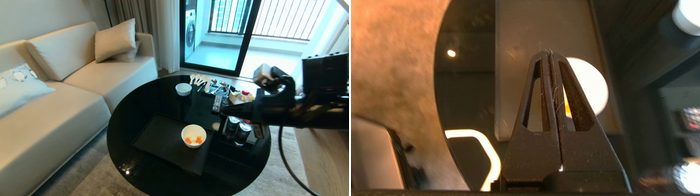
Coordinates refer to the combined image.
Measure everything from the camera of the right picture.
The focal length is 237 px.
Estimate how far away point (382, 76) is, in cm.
92.4
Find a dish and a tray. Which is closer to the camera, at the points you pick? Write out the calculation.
Dish: pixel (592, 87), depth ≈ 44.8 cm
Tray: pixel (529, 29), depth ≈ 55.4 cm
Depths: 44.8 < 55.4
Closer to the camera: dish
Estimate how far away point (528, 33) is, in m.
0.548
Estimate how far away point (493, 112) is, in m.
0.457
